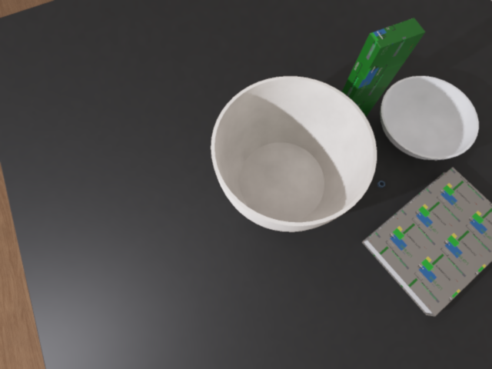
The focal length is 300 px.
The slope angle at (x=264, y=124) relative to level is 74°.
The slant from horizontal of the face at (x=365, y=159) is 87°.
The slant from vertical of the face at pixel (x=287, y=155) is 90°.
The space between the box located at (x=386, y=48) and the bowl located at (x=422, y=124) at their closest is 1.1 centimetres.
